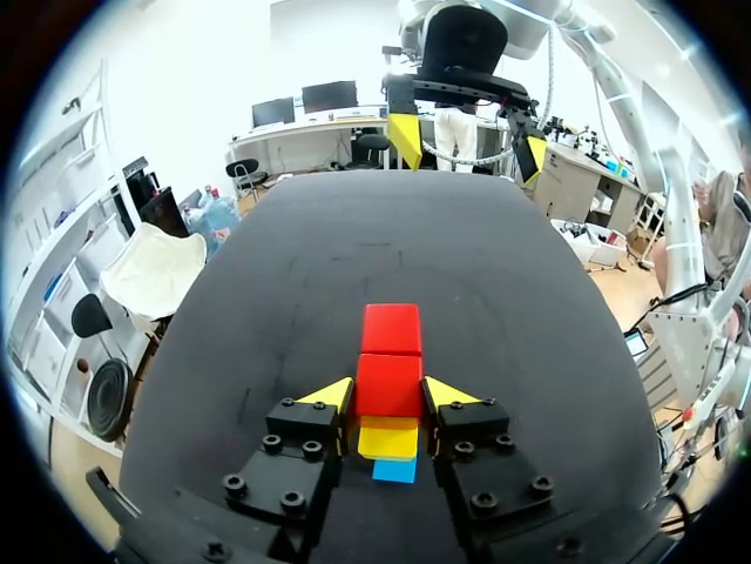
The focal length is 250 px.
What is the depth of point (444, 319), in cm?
28.0
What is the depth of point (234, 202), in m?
1.64
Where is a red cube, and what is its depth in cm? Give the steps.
Location: (390, 381)
Edge pixels: (355, 384), (420, 387)
Span in the image = √((420 - 355)² + (387 - 384)²) = 65 px
Physical span ≈ 2.9 cm
Distance from the camera = focal length × physical span / span in the image = 250 × 2.9 / 65 = 11.2 cm
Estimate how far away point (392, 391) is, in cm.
10.1
